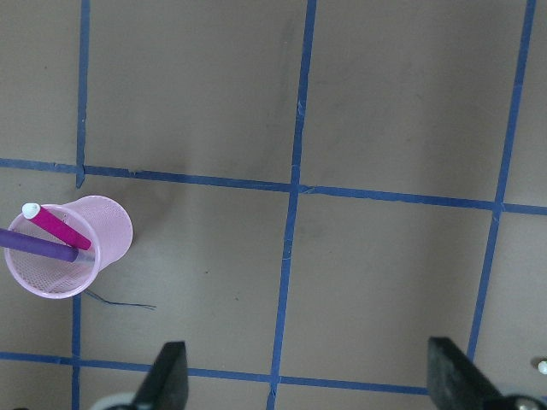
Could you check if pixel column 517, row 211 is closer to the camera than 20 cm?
No
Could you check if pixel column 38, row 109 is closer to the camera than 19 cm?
No
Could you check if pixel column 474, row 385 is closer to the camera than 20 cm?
Yes
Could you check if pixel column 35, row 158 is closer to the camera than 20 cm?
No
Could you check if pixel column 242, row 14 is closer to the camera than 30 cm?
No
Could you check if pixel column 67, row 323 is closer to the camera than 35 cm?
No
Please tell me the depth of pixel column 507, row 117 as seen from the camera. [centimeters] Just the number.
44.8
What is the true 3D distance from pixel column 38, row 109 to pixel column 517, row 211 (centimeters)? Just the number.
56.2
